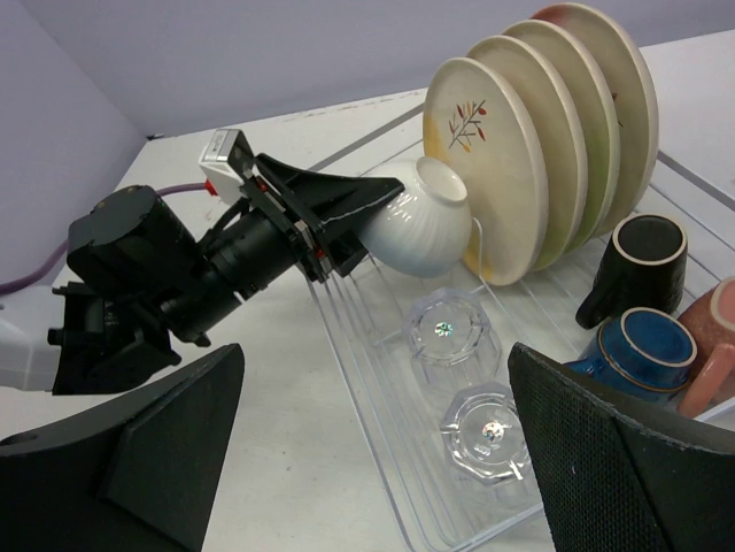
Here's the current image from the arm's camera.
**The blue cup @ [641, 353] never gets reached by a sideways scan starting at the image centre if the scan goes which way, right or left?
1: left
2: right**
1

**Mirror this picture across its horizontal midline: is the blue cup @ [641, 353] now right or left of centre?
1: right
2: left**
1

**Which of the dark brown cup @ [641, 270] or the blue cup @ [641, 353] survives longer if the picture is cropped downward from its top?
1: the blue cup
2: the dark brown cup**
1

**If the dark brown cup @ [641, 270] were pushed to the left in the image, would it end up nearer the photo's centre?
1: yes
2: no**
1

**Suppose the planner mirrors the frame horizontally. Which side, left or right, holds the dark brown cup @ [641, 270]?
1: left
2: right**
1

